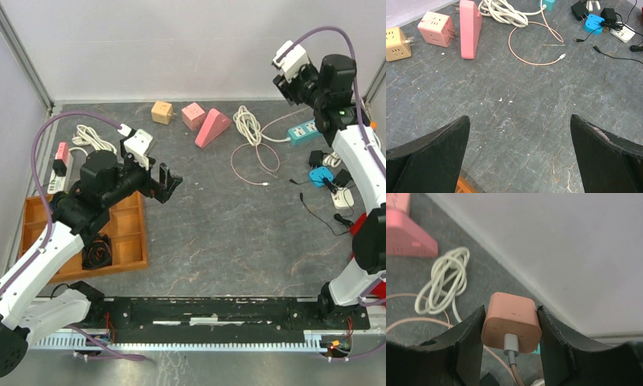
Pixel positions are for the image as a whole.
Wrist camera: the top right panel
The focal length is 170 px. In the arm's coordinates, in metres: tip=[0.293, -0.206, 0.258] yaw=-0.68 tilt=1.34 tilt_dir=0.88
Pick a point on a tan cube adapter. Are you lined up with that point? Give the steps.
Tan cube adapter: pixel (390, 43)
Spot straight below the gripper: (512, 157)
Offset right in the picture ≈ -0.282 m
Offset up in the picture ≈ 0.235 m
Picture right, in the arm's axes = (cos(yaw), sin(yaw)) = (cos(-0.68), sin(-0.68)) = (0.778, -0.629)
Picture up, in the arm's axes = (-sin(yaw), cos(yaw)) = (0.629, 0.778)
Move = offset right * picture right + offset up * picture up = -0.282 * (0.778, -0.629) + 0.235 * (0.629, 0.778) = (-0.072, 0.360) m
Target = tip + move = (0.293, -0.206) + (-0.072, 0.360) = (0.221, 0.154) m
Distance to move = sqrt((-0.072)^2 + 0.360^2) = 0.367 m
Lined up (within 0.02 m)? 0.367 >= 0.02, so no
